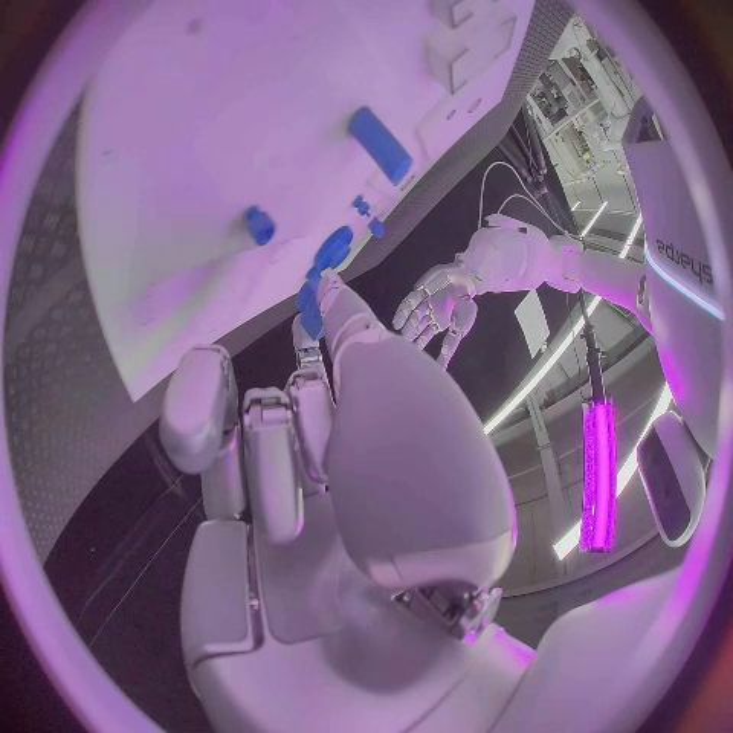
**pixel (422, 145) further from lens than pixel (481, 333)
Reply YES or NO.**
NO

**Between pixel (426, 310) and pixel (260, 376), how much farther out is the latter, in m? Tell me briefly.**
Estimated 0.497 m.

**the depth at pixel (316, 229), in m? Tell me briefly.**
0.190 m, roughly.

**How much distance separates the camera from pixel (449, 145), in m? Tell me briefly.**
Roughly 0.234 m.

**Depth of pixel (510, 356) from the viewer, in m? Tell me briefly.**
Close to 1.107 m.

